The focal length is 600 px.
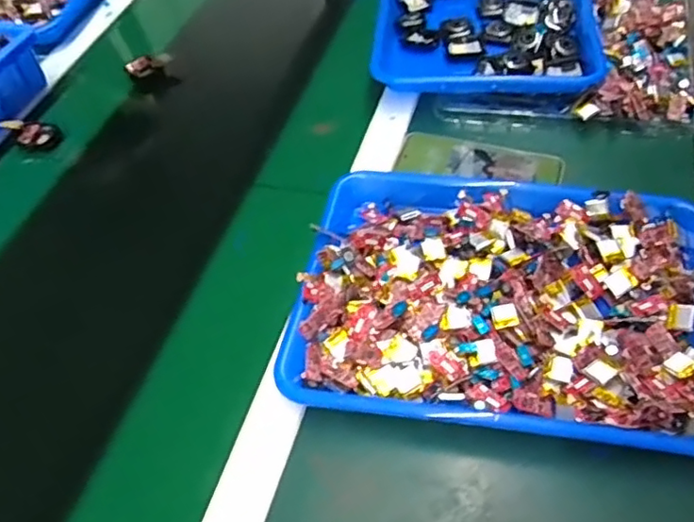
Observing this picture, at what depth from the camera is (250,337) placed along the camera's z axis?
50.4 cm

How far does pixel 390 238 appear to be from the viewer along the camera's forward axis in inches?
21.53

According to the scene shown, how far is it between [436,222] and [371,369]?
6.58 inches

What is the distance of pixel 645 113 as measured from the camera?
62.4 cm

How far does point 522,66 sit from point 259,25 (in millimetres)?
1225

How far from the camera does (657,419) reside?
0.38 m

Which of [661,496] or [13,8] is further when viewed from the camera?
[13,8]

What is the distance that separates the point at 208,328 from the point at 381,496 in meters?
0.21

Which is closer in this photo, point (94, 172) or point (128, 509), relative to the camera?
point (128, 509)

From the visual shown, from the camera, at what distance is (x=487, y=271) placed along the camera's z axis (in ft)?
1.61

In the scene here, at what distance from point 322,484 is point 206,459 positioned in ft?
0.31

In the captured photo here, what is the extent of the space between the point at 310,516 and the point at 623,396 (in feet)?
0.78

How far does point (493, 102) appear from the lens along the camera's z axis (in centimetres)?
66.6

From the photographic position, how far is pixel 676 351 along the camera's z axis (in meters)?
0.44

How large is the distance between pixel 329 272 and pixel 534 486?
0.734 feet

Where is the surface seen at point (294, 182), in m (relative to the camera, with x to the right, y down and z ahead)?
(-0.051, -0.075, 0.626)

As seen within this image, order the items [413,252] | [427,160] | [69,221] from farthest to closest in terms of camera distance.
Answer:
1. [69,221]
2. [427,160]
3. [413,252]

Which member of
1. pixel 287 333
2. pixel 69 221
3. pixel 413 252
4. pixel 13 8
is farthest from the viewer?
pixel 69 221

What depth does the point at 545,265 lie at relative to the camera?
0.48 m

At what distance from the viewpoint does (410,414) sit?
41.3 centimetres

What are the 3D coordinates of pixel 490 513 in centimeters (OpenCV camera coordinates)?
(9.8, 17.2, 38.5)

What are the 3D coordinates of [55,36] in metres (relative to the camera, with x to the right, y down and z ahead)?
(-0.369, -0.280, 0.848)

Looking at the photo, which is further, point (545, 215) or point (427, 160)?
point (427, 160)
